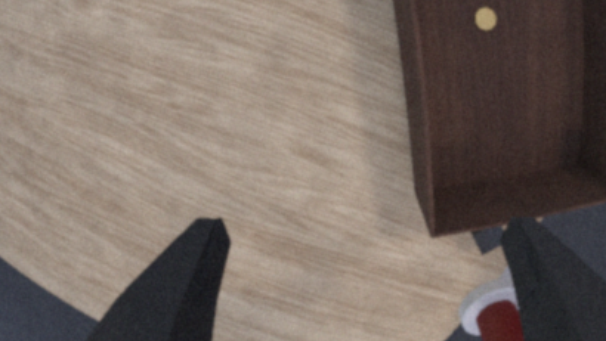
Prompt: The cube near [488, 238] is how far from the camera? Answer in millimeters. Tell me briefly.
Response: I'd estimate 290 millimetres.

Prompt: How far does the bin near [522, 76] sit from the coin near [485, 18]? Answer in millimeters. Tell me briefly.
Response: Just about 64 millimetres.

Prompt: If I drew a straight line from pixel [226, 56] to pixel [603, 167], how long would it be? Answer in millimeters. Tell me briefly.
Response: roughly 362 millimetres

